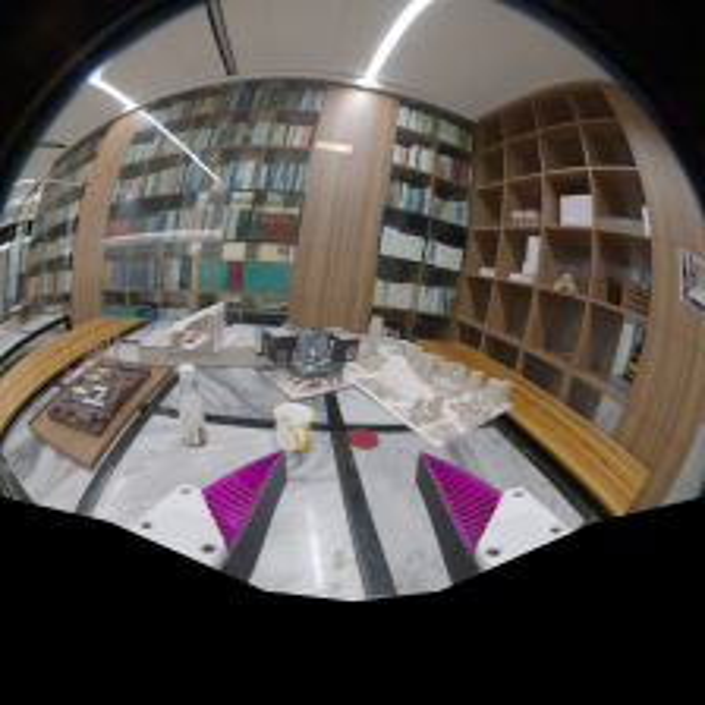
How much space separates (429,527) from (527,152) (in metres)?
3.02

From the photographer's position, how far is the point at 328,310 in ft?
8.40

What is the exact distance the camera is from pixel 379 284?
258.2cm

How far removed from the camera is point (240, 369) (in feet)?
3.51

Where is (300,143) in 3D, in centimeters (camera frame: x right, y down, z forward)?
(-49.3, -196.0, 199.7)

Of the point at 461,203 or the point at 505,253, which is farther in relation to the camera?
the point at 461,203

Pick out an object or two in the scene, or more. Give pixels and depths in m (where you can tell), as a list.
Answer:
- pale table [363,542]: 0.416 m
- clear bottle [190,407]
- small light cup [294,432]: 0.628 m

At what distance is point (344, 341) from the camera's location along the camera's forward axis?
38.30 inches

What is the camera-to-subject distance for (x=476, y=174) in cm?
229.0

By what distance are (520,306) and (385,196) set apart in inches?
65.44

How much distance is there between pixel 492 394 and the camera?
3.497 feet

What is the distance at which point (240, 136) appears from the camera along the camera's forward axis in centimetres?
184.8

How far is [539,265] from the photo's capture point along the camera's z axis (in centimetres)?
161.6

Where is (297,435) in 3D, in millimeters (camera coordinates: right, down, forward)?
(-130, 197, 615)

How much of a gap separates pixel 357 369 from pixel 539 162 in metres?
2.73

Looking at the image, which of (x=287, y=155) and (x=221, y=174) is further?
(x=287, y=155)

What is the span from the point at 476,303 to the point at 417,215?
1156mm

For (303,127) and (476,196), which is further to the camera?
(476,196)
